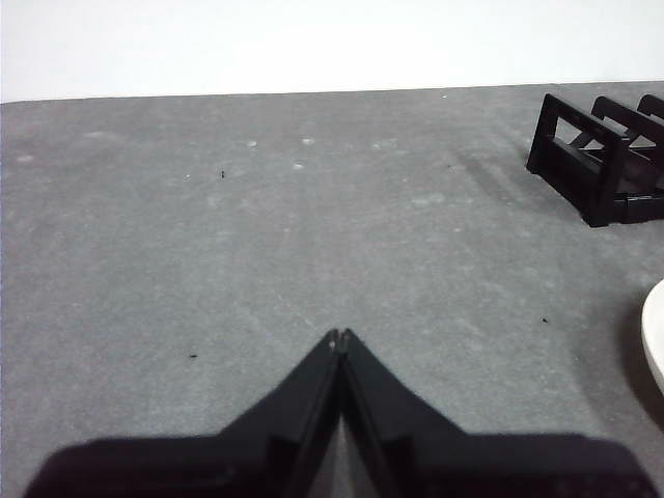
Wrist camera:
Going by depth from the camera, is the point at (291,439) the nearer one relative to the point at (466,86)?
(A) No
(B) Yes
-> (B) Yes
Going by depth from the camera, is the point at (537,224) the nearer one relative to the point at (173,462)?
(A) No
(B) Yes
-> (A) No
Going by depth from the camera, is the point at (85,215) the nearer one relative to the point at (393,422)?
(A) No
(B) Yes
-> (A) No
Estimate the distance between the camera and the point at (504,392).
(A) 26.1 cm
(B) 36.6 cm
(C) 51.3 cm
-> (A) 26.1 cm
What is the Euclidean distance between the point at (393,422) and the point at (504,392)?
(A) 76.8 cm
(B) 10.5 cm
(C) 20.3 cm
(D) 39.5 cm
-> (C) 20.3 cm
